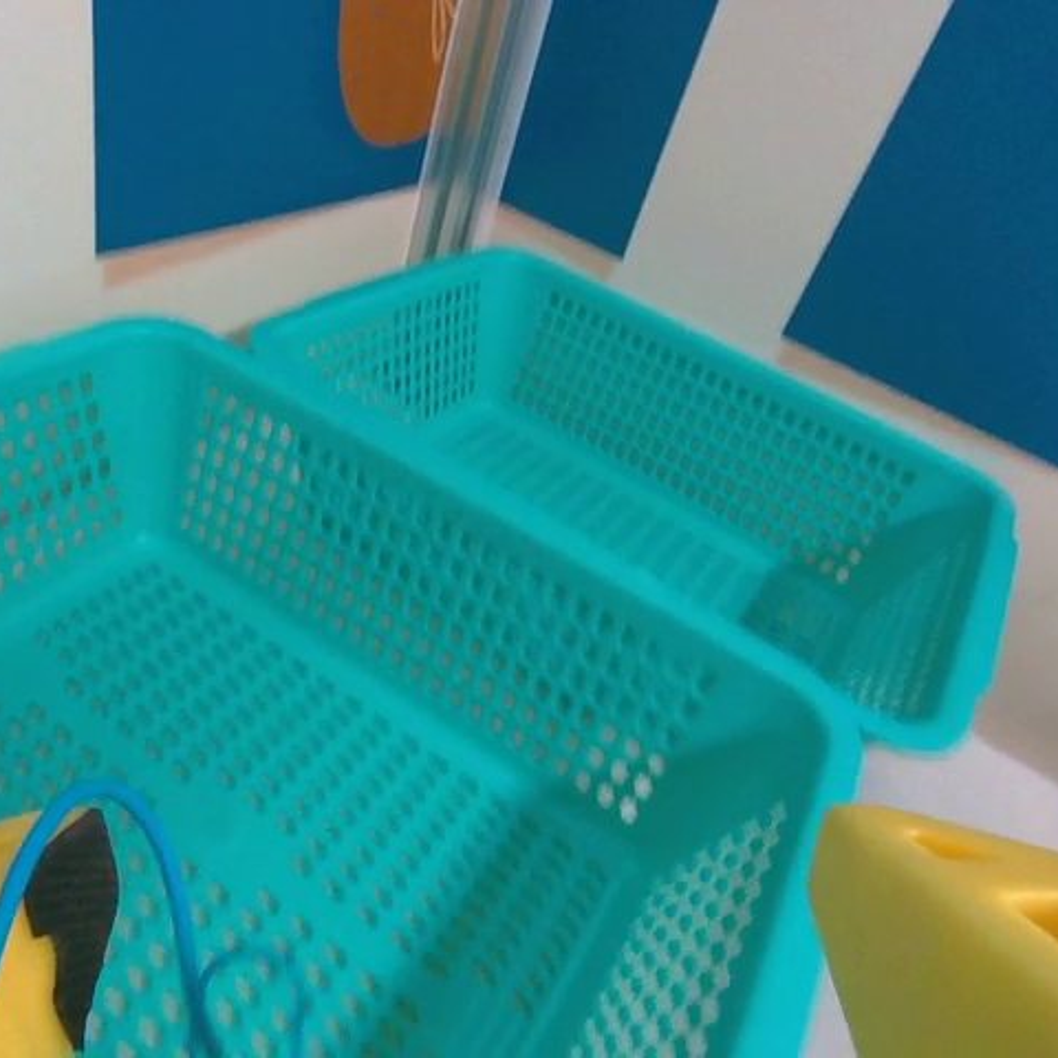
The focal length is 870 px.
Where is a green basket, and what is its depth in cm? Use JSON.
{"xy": [448, 761], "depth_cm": 36.7}
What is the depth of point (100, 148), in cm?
36.2
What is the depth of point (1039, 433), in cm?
46.0
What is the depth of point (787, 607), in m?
0.506
